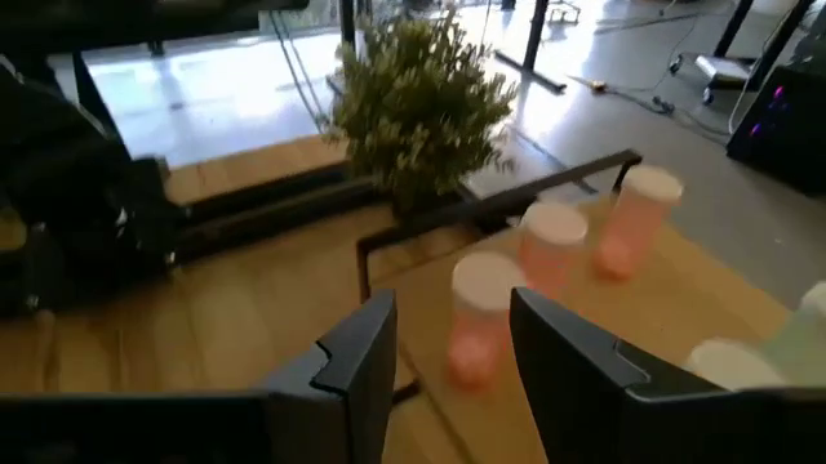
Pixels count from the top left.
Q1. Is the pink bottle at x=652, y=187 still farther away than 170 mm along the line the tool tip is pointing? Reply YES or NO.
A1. NO

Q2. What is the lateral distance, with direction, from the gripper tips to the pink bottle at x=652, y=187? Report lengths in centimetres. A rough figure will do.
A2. 10 cm to the right

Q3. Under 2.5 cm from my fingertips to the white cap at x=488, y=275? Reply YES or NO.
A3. NO

